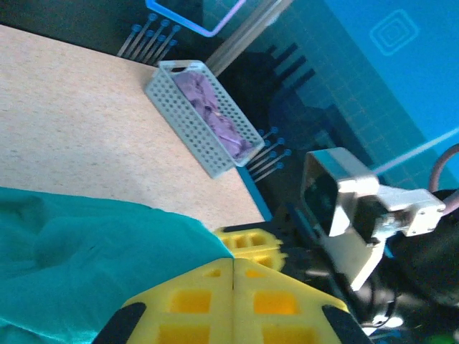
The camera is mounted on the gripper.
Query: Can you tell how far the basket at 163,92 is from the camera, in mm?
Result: 629
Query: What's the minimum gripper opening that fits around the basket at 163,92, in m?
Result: 0.30
